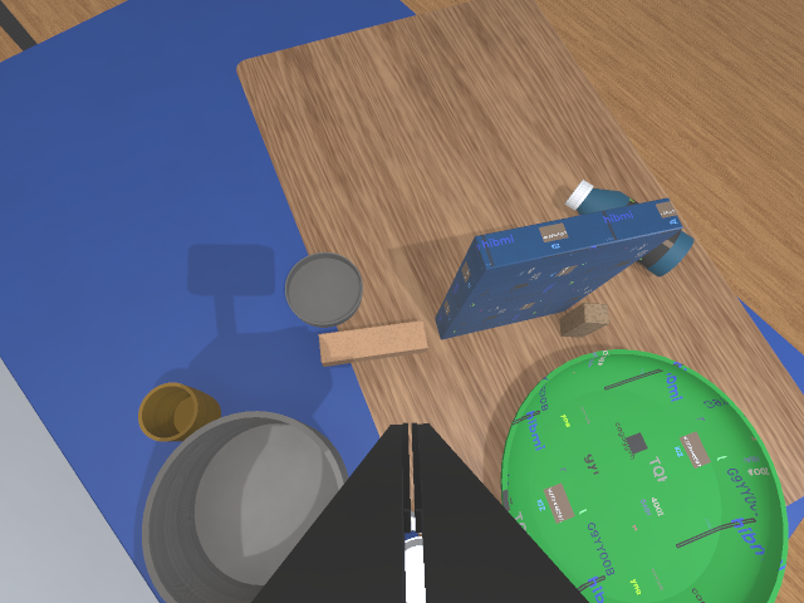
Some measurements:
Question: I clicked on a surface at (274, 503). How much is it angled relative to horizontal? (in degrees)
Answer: 0

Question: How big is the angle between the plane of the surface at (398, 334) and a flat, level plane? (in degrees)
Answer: 0

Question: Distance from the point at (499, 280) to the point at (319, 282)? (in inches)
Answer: 8.3

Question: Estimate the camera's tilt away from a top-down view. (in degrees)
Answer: 19

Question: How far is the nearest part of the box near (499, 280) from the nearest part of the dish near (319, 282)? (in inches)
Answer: 2.9

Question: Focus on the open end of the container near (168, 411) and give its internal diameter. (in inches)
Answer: 1.5

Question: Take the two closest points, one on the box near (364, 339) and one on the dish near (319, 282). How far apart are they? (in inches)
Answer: 0.4

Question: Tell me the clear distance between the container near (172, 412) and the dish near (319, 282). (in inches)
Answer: 4.1

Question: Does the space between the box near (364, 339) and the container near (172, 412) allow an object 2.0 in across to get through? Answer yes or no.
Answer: yes

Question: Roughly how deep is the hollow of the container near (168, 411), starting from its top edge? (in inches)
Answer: 2.1

